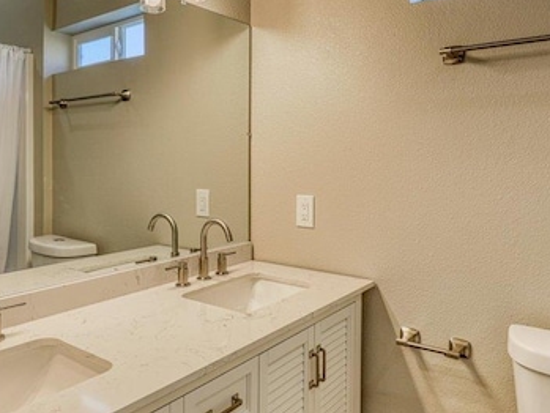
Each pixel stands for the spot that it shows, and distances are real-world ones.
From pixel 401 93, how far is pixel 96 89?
1.01 meters

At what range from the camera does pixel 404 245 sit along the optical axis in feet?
5.57

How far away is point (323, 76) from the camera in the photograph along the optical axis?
5.99 ft

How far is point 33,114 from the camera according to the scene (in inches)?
55.9

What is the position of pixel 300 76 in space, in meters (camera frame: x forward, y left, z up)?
(1.89, -0.09, 0.50)

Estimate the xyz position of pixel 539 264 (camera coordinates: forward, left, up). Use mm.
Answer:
(1490, -765, -165)

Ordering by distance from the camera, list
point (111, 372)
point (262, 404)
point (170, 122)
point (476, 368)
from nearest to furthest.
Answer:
1. point (111, 372)
2. point (262, 404)
3. point (476, 368)
4. point (170, 122)

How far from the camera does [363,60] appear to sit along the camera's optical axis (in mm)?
1734

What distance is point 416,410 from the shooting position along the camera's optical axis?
172cm

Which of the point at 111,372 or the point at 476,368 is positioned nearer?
the point at 111,372

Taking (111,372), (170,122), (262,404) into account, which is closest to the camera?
(111,372)

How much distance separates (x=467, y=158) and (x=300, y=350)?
2.56 ft

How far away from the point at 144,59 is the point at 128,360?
3.62 feet

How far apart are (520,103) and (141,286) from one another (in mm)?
1304

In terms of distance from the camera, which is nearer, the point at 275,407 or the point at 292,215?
the point at 275,407

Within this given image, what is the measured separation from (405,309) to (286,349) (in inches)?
21.4

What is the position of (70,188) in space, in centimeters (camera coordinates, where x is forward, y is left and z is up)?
(150, 63, 6)

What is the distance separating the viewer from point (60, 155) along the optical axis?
1473mm

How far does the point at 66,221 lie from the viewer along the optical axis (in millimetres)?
1497

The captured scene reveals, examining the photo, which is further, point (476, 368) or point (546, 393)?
point (476, 368)

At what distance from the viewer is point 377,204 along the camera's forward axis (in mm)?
1739

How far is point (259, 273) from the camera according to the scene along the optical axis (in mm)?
1864

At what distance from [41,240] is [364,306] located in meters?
1.10
